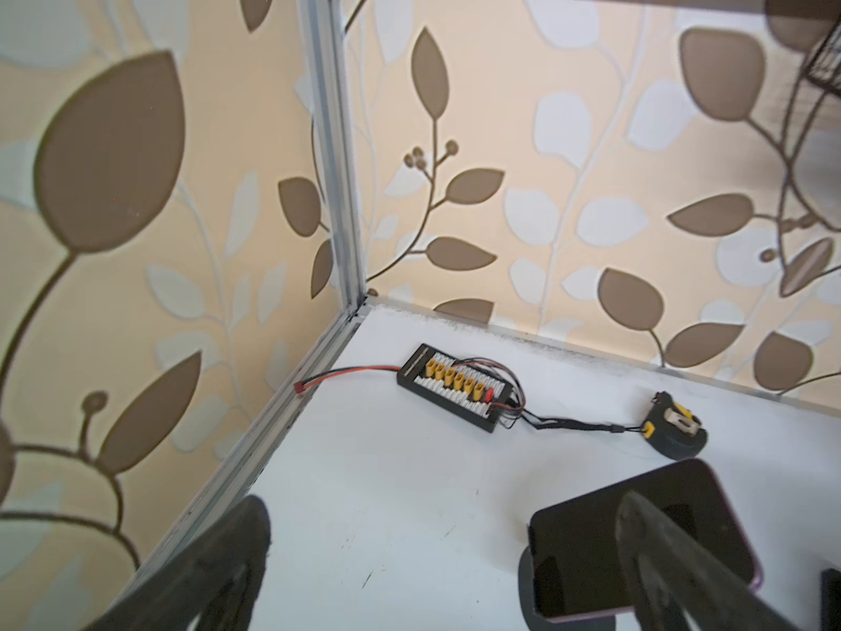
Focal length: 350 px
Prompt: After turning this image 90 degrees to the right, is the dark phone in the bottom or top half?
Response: Bottom.

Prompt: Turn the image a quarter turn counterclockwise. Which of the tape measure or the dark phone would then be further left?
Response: The tape measure.

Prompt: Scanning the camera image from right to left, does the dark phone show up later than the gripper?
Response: No.

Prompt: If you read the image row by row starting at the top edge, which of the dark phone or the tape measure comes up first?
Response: The tape measure.

